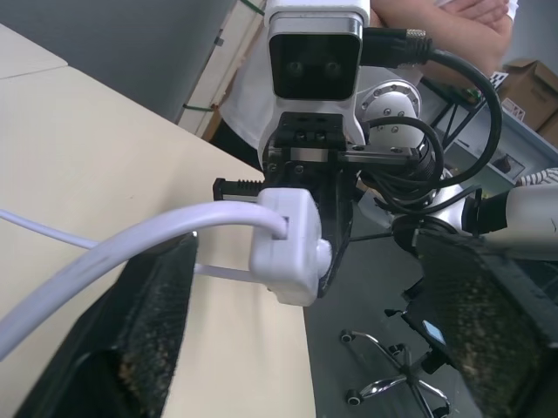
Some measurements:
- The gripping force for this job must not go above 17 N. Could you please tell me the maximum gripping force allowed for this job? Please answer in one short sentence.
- The maximum gripping force allowed is 17 N.
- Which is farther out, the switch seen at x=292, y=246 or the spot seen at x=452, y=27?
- The spot seen at x=452, y=27 is the more distant one.
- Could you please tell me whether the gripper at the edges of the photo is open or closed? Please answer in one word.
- Open
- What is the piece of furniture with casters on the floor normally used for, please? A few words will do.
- Sitting on
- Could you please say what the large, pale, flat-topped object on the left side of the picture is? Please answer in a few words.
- A light-coloured table
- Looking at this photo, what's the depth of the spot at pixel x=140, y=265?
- The spot at pixel x=140, y=265 sits about 0.069 m away.
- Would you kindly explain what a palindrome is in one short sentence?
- A palindrome is a word or phrase that reads the same forwards and backwards.
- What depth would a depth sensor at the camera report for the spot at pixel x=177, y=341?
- 0.079 m or so.
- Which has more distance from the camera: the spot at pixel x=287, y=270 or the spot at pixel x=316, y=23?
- That would be the spot at pixel x=316, y=23.
